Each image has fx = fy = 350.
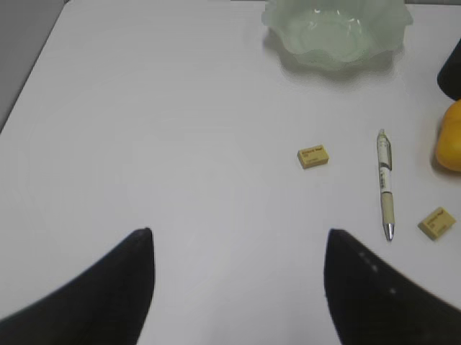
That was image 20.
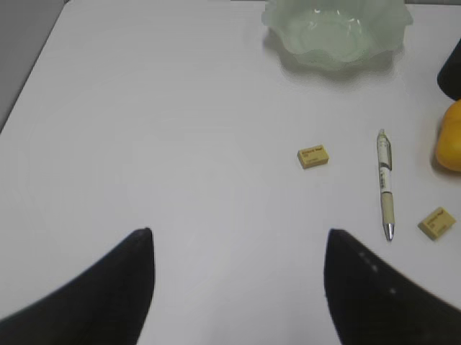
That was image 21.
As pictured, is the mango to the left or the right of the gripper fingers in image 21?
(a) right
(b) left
(a)
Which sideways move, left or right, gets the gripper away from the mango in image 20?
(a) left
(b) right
(a)
